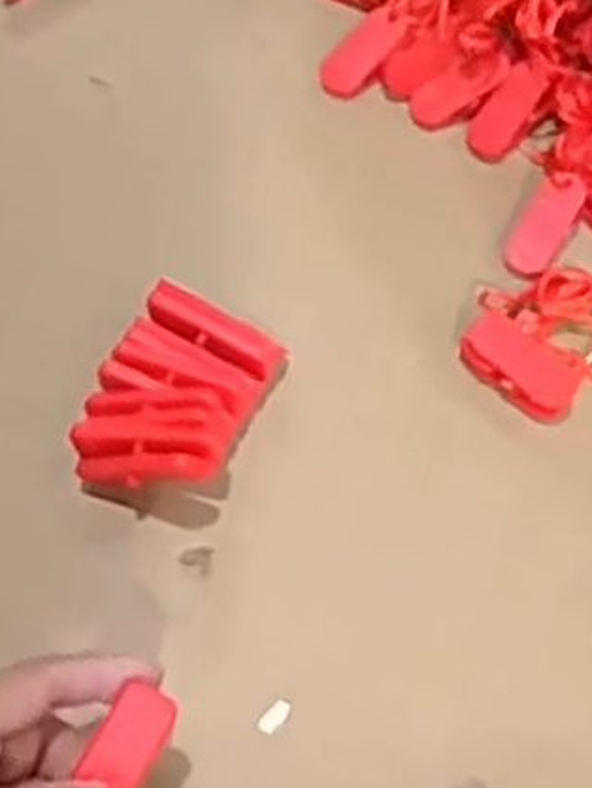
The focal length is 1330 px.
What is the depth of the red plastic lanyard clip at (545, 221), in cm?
58.1
